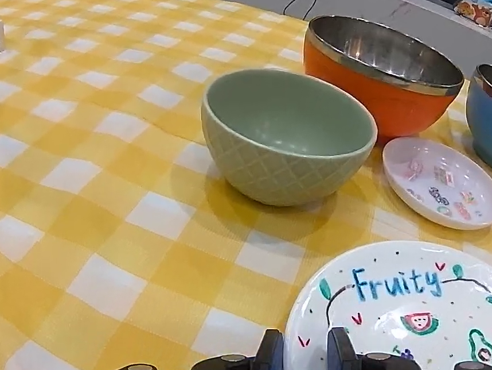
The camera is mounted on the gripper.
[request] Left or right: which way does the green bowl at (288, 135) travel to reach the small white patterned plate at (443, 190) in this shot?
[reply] Right
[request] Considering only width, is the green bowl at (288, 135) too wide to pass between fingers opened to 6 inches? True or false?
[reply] False
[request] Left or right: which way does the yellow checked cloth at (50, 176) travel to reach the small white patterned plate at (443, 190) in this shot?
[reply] Right
